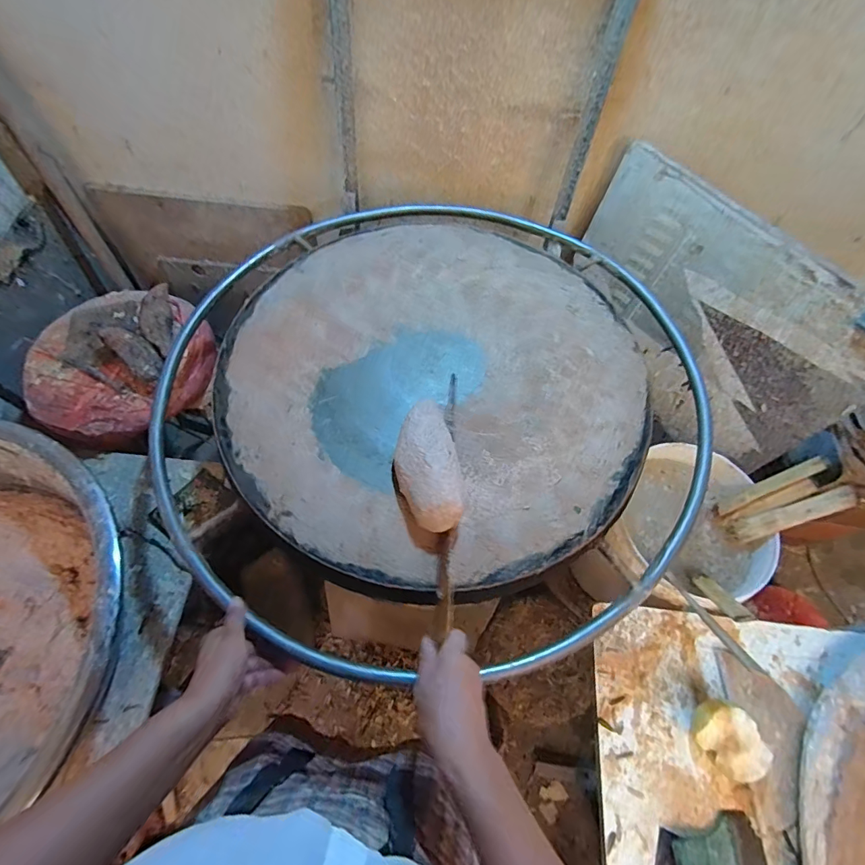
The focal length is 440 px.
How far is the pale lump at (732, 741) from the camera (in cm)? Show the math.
Edge pixels: (698, 705), (766, 775)
Real size: about 13.2 cm
Size in pixels = sqrt((766 - 698)^2 + (775 - 705)^2) = 98 px
Distance from the camera = focal length * real size / size in pixels = 440 * 13.2 / 98 = 59.3 cm
